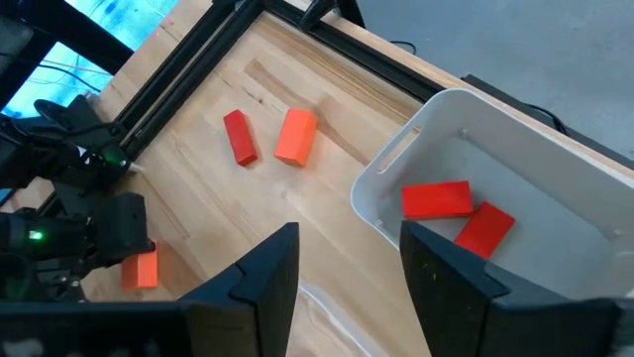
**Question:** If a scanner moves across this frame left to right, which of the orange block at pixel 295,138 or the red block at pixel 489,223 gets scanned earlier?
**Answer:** The orange block.

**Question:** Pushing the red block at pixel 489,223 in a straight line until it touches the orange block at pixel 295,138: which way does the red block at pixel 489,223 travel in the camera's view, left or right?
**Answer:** Left.

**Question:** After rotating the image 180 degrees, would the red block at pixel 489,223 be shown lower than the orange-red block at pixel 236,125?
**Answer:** No.

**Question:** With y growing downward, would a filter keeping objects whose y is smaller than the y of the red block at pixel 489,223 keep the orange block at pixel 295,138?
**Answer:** Yes.

